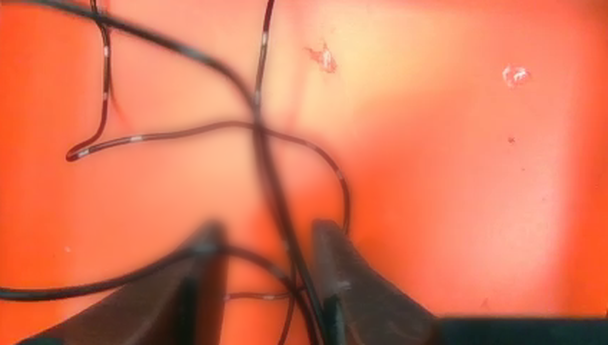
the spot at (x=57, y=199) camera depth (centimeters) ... 18.3
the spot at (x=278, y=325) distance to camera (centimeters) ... 17.8
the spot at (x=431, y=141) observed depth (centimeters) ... 16.6
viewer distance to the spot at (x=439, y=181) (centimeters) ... 16.7
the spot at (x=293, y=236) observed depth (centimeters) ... 17.4
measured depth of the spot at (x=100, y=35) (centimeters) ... 17.6
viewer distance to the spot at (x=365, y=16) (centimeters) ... 16.5
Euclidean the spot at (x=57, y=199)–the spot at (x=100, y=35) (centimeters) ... 5.0
